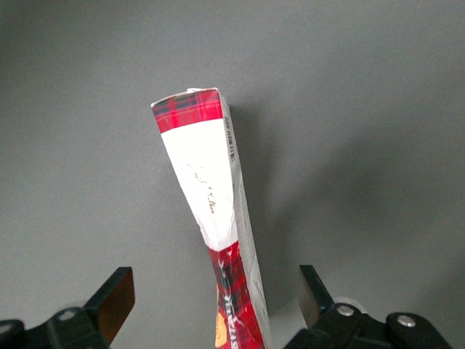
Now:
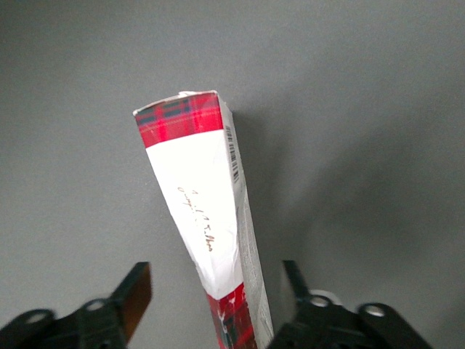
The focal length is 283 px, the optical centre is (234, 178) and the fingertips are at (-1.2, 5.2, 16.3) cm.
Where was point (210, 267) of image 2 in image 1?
[212, 226]
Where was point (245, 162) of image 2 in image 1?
[240, 149]
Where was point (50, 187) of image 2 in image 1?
[68, 172]
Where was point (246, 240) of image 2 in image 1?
[241, 214]
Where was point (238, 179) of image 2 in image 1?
[234, 160]
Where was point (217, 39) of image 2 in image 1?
[216, 42]
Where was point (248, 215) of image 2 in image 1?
[243, 194]
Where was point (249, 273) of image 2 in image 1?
[243, 242]
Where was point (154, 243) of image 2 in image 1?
[160, 221]
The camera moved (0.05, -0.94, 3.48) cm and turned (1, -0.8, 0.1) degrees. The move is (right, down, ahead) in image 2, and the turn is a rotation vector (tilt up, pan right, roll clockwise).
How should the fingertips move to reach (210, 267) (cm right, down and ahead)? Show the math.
In image 1: (212, 226)
Lens distortion: small
Without the rotation = (212, 226) rotated by (-1, 0.8, -0.1) degrees = (216, 231)
Parallax in y = 231 - 267 = -36 px
Pixels from centre = 231 - 178 = 53 px
Depth = (focal length * move down - pixels from centre * move ahead) / parallax = (283 * (-0.94) - 53 * 3.48) / (-36) = (-266.02 - 184.44) / (-36) = -450.46 / (-36) = 12.5 cm
Right of the camera = (x - centre x) * depth / focal length = (210 - 234) * 12.5 / 283 = -1.1 cm
Down from the camera = (y - centre y) * depth / focal length = (267 - 178) * 12.5 / 283 = 3.9 cm
Offset = (right, down, depth) - fingertips = (-1.1, 3.9, 12.5) - (-1.2, 5.2, 16.3) = (0.1, -1.3, -3.8) cm
Is that point where the fingertips would close? no
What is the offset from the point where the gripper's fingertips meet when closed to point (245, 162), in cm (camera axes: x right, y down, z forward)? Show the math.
In image 1: (240, 149)
Lens distortion: small
Without the rotation = (240, 149) rotated by (-1, 0.8, -0.1) degrees = (244, 154)
Parallax in y = 154 - 162 = -8 px, too small to triangulate
Estimated depth: about 22.8 cm
Right of the camera = (x - centre x) * depth / focal length = (245 - 234) * 22.8 / 283 = 0.9 cm
Down from the camera = (y - centre y) * depth / focal length = (162 - 178) * 22.8 / 283 = -1.3 cm
Offset = (right, down, depth) - fingertips = (0.9, -1.3, 22.8) - (-1.2, 5.2, 16.3) = (2.1, -6.5, 6.5) cm
Is that point where the fingertips would close? no
